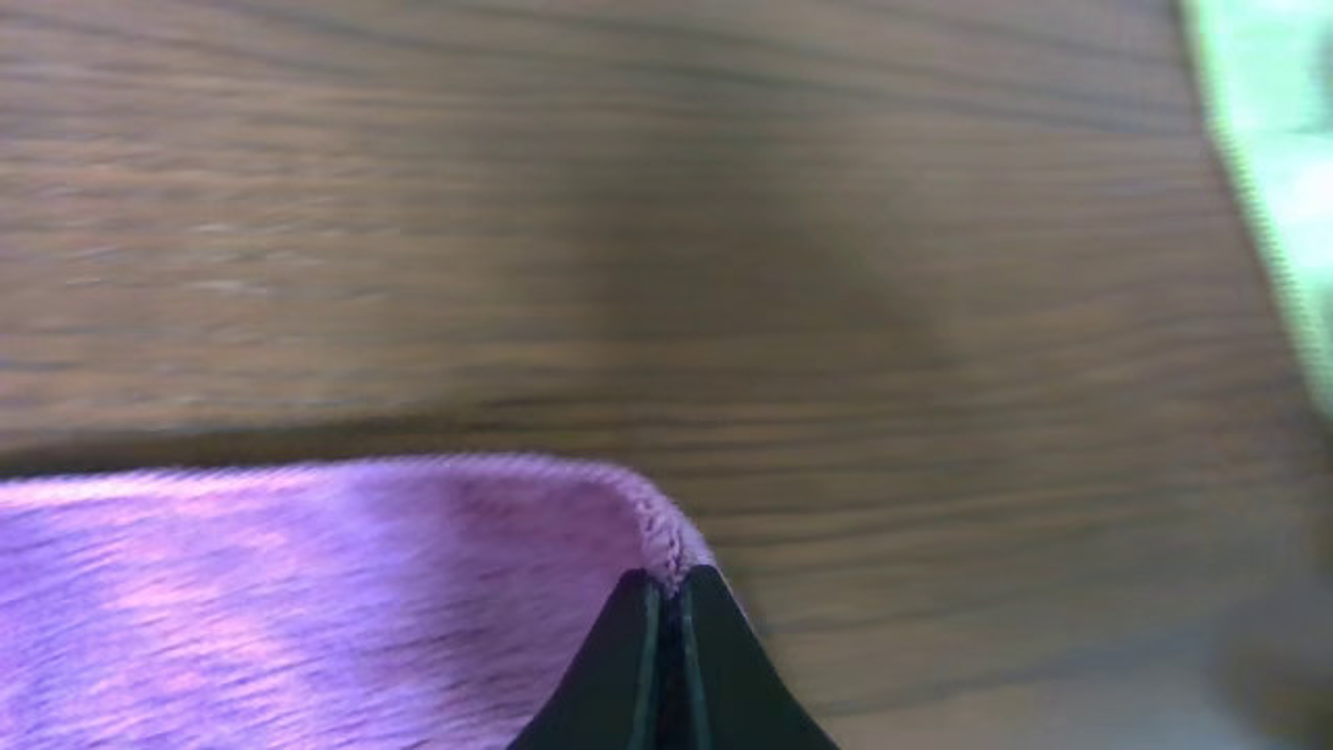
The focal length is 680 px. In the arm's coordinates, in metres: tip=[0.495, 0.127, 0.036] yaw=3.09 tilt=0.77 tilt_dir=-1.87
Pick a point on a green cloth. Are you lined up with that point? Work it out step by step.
Green cloth: at (1261, 38)
Where the gripper would land if it went straight down: (610, 610)
Error right in the picture ≈ 0.215 m
Error up in the picture ≈ 0.181 m
Picture right, in the arm's axes = (cos(yaw), sin(yaw)) = (cos(3.09), sin(3.09)) = (-0.999, 0.052)
Picture up, in the arm's axes = (-sin(yaw), cos(yaw)) = (-0.052, -0.999)
Move = error right × picture right + error up × picture up = 0.215 × (-0.999, 0.052) + 0.181 × (-0.052, -0.999) = (-0.224, -0.170) m
New position = tip + move = (0.495, 0.127) + (-0.224, -0.170) = (0.271, -0.043) m
Distance to move = √((-0.224)² + (-0.170)²) = 0.281 m
Lined up (within 0.02 m)? 0.281 ≥ 0.02, so no
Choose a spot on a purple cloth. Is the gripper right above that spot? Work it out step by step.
Purple cloth: at (330, 605)
Where the gripper would land if it went straight down: (610, 610)
Error right in the picture ≈ -0.051 m
Error up in the picture ≈ 0.001 m
Picture right, in the arm's axes = (cos(yaw), sin(yaw)) = (cos(3.09), sin(3.09)) = (-0.999, 0.052)
Picture up, in the arm's axes = (-sin(yaw), cos(yaw)) = (-0.052, -0.999)
Move = error right × picture right + error up × picture up = -0.051 × (-0.999, 0.052) + 0.001 × (-0.052, -0.999) = (0.051, -0.004) m
New position = tip + move = (0.495, 0.127) + (0.051, -0.004) = (0.546, 0.123) m
Distance to move = √(0.051² + (-0.004)²) = 0.051 m
Lined up (within 0.02 m)? 0.051 ≥ 0.02, so no
